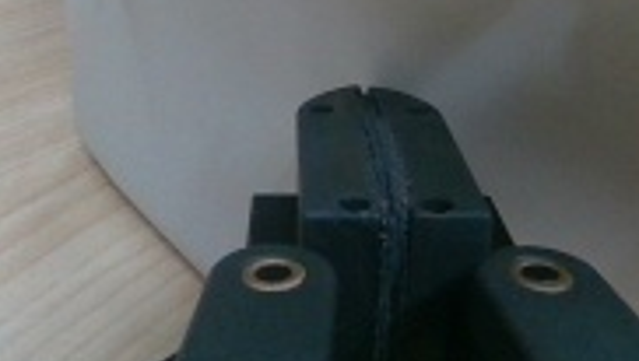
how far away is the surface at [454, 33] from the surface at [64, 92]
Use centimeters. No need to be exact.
15 centimeters

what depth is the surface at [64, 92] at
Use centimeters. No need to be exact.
21 centimeters

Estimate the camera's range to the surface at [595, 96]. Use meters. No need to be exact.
0.08 meters

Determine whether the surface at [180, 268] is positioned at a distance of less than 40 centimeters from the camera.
yep

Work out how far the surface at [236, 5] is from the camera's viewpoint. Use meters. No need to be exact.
0.12 meters

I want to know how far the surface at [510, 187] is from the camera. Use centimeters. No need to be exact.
9 centimeters

